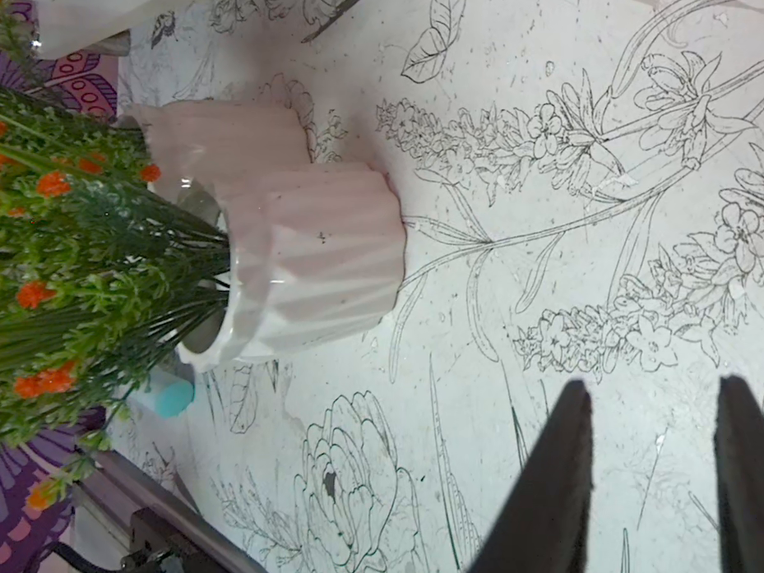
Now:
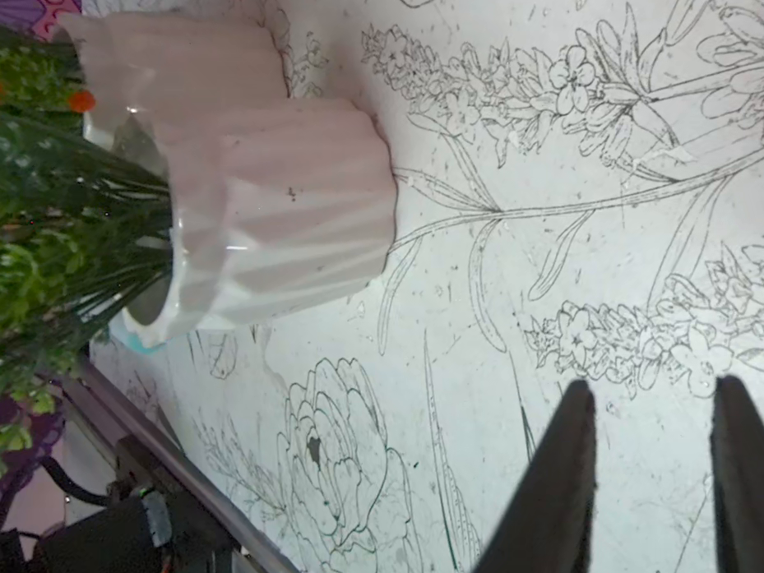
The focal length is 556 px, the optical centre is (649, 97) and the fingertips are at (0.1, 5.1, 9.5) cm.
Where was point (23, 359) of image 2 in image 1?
[111, 376]
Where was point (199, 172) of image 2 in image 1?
[251, 220]
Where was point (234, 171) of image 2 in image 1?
[278, 219]
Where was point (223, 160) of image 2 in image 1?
[269, 211]
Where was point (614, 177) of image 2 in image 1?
[578, 203]
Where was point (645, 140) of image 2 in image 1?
[600, 171]
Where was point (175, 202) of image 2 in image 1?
[233, 244]
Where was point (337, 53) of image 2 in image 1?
[355, 125]
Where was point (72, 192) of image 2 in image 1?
[154, 239]
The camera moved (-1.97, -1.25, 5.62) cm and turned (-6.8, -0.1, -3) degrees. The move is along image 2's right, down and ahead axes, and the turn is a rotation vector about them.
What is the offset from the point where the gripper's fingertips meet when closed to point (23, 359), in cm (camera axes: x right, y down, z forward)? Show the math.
In image 1: (111, 376)
Lens distortion: small
With the camera's turn undone = (111, 376) rotated by (6.8, 0.1, 3) degrees = (127, 271)
Shift in x = 127 - 23 = 104 px
Pixels from centre = 127 - 649 = -522 px
Depth = (focal length * move right - pixels from centre * move ahead) / shift = (556 * (-1.97) - (-522) * 5.62) / 104 = (-1095.32 - (-2933.64)) / 104 = 1838.32 / 104 = 17.7 cm
Right of the camera ~ -20.0 cm
Down from the camera ~ 7.8 cm
From the fingertips = (right, down, depth) - fingertips = (-20.0, 7.8, 17.7) - (0.1, 5.1, 9.5) = (-20.1, 2.7, 8.2) cm
Between the fingers? no
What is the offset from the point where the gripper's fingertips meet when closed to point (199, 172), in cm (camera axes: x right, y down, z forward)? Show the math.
In image 1: (251, 220)
Lens distortion: small
With the camera's turn undone = (251, 220) rotated by (6.8, 0.1, 3) degrees = (255, 132)
Shift in x = 255 - 199 = 56 px
Pixels from centre = 255 - 649 = -394 px
Depth = (focal length * move right - pixels from centre * move ahead) / shift = (556 * (-1.97) - (-394) * 5.62) / 56 = (-1095.32 - (-2214.28)) / 56 = 1118.96 / 56 = 20.0 cm
Right of the camera ~ -16.2 cm
Down from the camera ~ 2.5 cm
From the fingertips = (right, down, depth) - fingertips = (-16.2, 2.5, 20.0) - (0.1, 5.1, 9.5) = (-16.3, -2.6, 10.5) cm
Between the fingers? no
